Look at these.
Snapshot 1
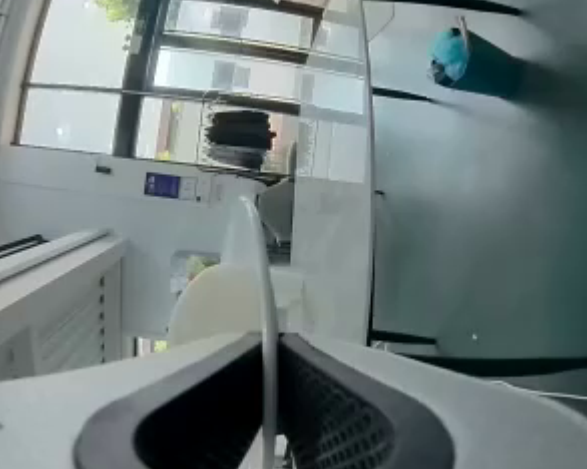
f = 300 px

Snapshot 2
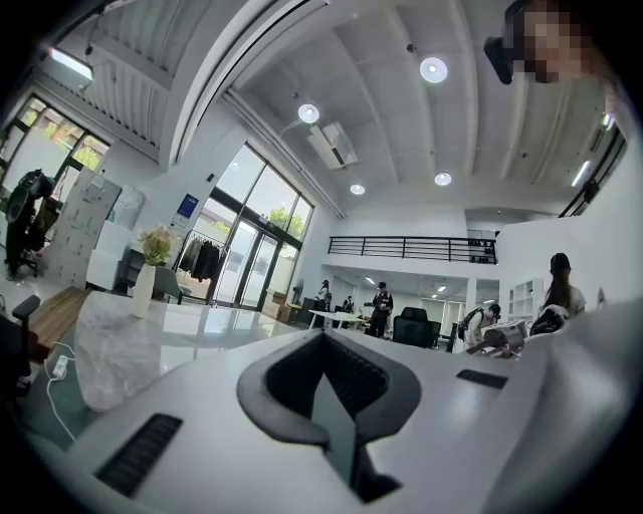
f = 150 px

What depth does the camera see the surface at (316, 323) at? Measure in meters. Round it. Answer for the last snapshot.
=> About 4.9 m
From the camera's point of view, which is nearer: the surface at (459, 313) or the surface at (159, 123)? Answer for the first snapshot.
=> The surface at (459, 313)
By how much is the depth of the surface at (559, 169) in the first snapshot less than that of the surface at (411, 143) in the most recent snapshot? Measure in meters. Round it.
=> 3.0 m
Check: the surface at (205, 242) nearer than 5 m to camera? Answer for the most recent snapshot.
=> Yes
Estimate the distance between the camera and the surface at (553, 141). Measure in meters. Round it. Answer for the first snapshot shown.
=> About 0.8 m
